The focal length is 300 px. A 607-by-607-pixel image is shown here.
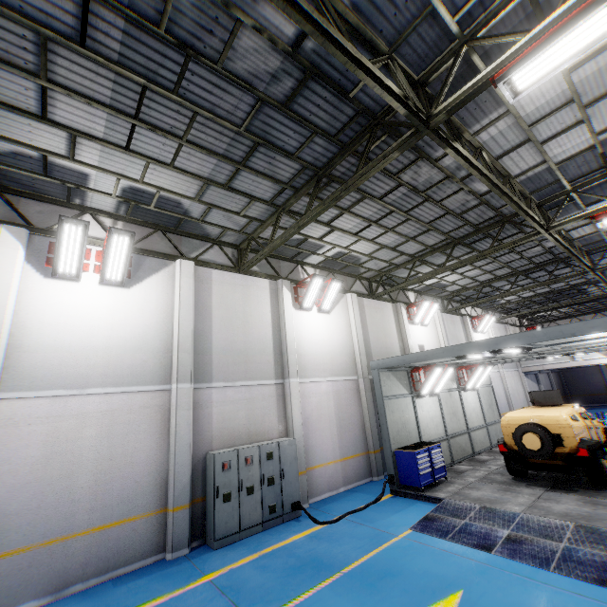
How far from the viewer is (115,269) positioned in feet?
27.0

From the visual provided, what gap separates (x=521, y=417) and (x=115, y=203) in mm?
14095

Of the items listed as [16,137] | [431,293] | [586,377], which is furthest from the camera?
[586,377]

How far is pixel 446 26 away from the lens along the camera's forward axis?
16.9 ft

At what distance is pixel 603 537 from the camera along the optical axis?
6.17 m

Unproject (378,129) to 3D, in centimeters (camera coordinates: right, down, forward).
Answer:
(175, -404, 704)

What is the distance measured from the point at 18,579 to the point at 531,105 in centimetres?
1457

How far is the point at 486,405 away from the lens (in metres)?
16.1

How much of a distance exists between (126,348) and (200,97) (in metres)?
6.38

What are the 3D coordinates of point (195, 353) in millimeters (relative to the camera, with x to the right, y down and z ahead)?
(-3322, 1537, 9367)

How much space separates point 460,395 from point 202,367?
12183 mm

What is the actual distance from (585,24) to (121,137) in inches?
319

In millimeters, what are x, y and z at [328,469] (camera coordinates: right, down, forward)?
(923, 6075, 11141)

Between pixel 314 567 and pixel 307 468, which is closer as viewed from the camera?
pixel 314 567

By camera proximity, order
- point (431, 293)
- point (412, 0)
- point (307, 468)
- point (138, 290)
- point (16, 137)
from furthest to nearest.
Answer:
1. point (431, 293)
2. point (307, 468)
3. point (138, 290)
4. point (16, 137)
5. point (412, 0)

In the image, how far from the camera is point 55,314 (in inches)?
295

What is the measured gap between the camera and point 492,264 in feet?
52.2

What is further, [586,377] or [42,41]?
[586,377]

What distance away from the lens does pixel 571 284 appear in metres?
20.9

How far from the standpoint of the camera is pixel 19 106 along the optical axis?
577cm

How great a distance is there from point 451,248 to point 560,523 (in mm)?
9413

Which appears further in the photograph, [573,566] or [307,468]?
[307,468]

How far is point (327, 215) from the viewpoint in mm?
10227
